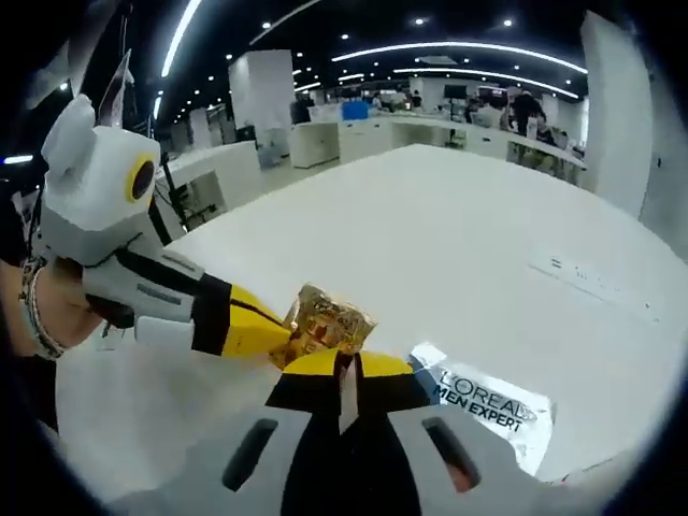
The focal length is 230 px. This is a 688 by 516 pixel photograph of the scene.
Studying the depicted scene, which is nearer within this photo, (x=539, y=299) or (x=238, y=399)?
(x=238, y=399)

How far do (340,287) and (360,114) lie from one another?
2.992 metres

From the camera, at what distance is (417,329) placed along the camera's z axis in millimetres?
163

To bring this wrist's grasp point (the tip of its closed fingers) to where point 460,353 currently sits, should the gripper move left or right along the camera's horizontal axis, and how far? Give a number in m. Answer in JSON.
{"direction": "right", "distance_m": 0.071}

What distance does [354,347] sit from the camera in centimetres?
11.5

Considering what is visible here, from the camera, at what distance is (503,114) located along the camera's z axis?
2101mm

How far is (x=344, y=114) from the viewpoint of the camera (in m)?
2.553

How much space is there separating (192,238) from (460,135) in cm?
524.8

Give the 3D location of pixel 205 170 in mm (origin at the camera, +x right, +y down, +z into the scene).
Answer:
(-1097, -640, 1425)

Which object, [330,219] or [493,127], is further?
[493,127]

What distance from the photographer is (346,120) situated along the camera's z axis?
98.57 inches

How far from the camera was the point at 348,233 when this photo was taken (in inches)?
11.13

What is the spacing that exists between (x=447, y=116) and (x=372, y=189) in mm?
5316

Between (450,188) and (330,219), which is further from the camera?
(450,188)

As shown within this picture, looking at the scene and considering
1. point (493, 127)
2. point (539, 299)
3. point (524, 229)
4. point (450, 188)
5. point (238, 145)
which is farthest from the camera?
point (493, 127)

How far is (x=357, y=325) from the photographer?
11.7cm

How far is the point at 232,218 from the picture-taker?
1.166 feet

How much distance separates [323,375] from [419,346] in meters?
0.091

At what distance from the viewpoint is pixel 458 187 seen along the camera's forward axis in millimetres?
399

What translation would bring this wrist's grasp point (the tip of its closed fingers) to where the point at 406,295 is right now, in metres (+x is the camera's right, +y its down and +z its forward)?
(0.040, -0.019, 0.065)

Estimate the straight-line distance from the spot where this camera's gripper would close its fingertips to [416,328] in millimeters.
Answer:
55

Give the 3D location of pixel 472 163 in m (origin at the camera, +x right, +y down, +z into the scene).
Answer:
(0.371, -0.267, 0.569)

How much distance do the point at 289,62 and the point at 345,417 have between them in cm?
558.0

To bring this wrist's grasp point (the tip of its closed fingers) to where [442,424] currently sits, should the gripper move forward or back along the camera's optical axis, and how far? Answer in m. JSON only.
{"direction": "back", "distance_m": 0.078}

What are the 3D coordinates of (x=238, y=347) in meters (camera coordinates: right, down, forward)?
(-0.061, 0.052, 0.108)

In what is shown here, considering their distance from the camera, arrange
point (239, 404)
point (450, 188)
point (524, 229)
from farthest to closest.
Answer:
point (450, 188) > point (524, 229) > point (239, 404)

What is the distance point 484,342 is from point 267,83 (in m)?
5.130
